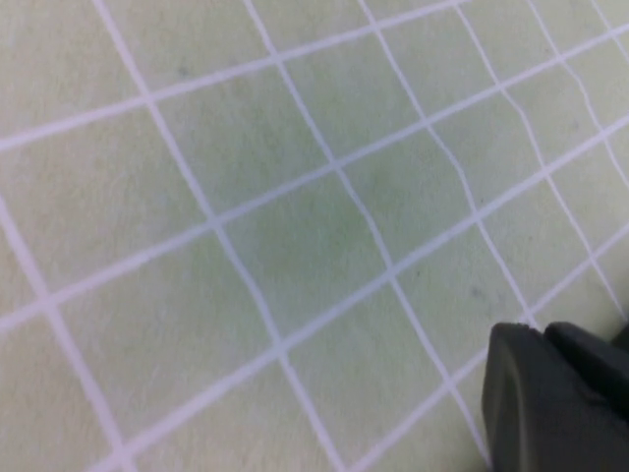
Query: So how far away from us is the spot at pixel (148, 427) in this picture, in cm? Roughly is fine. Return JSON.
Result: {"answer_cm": 16}
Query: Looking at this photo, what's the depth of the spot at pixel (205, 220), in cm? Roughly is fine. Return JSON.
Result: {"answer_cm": 18}
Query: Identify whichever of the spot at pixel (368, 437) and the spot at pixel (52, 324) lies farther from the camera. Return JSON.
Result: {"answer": "spot at pixel (368, 437)"}
